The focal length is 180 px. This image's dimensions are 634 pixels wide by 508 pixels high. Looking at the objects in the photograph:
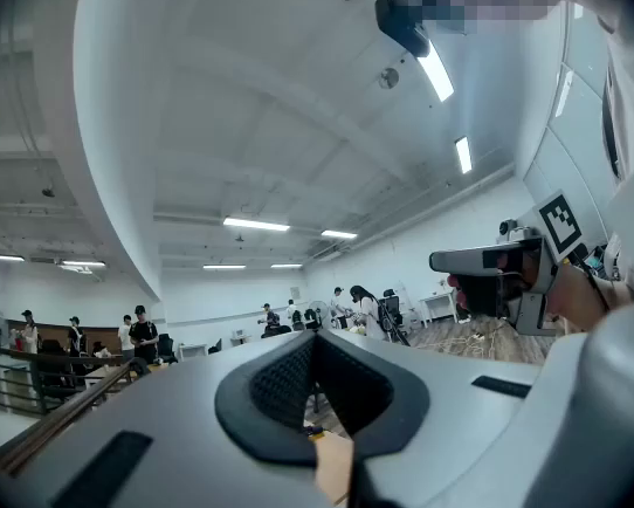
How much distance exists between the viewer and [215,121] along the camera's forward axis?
180.6 centimetres

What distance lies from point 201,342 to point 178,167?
201.29 inches

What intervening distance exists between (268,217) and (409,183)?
3.943 metres

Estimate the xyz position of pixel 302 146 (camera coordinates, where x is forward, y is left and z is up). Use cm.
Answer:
(269.1, 23.6, 181.6)

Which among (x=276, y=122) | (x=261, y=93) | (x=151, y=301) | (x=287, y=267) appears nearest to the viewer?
(x=261, y=93)

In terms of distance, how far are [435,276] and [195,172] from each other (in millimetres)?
5912

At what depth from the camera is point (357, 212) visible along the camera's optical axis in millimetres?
4994

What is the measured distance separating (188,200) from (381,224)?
5193 mm

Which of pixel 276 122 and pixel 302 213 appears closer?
pixel 276 122

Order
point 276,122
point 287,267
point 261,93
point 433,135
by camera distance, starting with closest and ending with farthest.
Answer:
point 261,93 < point 276,122 < point 433,135 < point 287,267

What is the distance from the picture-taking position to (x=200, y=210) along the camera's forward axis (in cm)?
326.1

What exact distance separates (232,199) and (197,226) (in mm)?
1197

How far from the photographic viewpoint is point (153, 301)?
159.58 inches

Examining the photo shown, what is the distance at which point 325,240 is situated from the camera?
21.305 ft

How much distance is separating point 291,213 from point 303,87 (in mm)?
2987

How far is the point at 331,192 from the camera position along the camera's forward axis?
13.664 ft

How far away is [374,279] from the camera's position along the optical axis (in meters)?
5.599

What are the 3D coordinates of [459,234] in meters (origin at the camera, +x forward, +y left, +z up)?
(4.000, -3.789, 0.482)

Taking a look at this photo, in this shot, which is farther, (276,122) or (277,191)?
(277,191)

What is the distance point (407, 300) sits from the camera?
479.1 cm

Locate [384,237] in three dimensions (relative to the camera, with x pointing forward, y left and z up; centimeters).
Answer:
(554.4, -218.9, 54.3)

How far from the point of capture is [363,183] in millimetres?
4081

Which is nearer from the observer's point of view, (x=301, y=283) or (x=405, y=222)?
(x=405, y=222)
